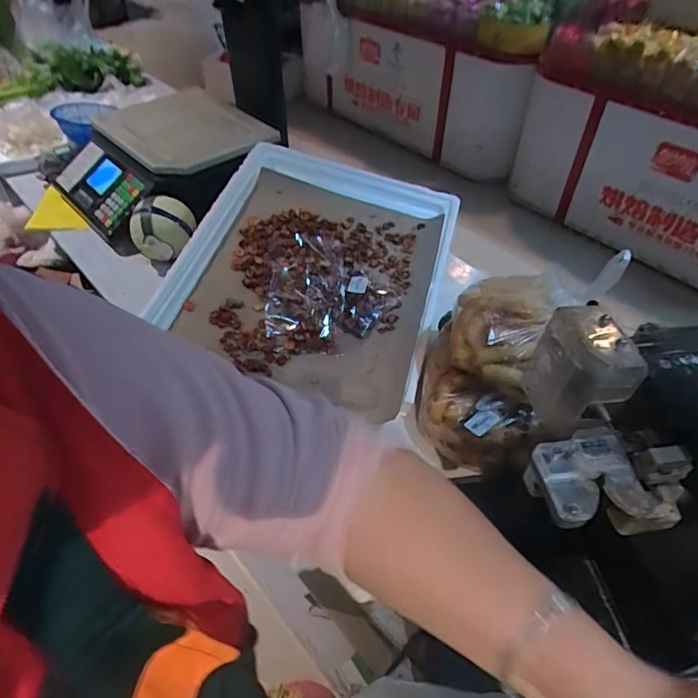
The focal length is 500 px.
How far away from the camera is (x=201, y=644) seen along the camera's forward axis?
23.6 cm

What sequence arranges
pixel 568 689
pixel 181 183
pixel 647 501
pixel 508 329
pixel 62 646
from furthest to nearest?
pixel 181 183 > pixel 508 329 > pixel 647 501 > pixel 568 689 > pixel 62 646

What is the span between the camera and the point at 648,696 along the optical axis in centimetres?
20.7

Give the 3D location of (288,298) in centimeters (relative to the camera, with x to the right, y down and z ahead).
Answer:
(-9.8, -8.3, 82.0)

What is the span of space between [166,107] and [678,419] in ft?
3.740

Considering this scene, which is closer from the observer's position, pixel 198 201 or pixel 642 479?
pixel 642 479

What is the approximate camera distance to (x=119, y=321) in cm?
23.1

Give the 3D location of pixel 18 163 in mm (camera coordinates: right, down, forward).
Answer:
(-773, -434, 1180)

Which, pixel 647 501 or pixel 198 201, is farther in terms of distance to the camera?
pixel 198 201

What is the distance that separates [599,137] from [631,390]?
194.2 cm

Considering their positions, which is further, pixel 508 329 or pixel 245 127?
pixel 245 127

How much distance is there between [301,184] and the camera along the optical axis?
38.97 inches

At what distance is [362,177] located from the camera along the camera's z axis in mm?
1013

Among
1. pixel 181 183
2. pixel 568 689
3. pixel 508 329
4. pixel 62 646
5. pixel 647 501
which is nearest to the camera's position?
pixel 62 646

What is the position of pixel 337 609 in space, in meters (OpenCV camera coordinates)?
(-0.021, 0.486, 0.941)

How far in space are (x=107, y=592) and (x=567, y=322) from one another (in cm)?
33.1

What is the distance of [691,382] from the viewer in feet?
1.150

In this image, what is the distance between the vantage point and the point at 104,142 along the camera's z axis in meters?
1.064

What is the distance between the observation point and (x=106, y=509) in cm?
18.5

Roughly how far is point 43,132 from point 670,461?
1.404 m

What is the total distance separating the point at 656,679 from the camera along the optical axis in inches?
8.37

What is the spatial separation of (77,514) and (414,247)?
86.1cm

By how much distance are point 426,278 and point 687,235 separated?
61.53 inches
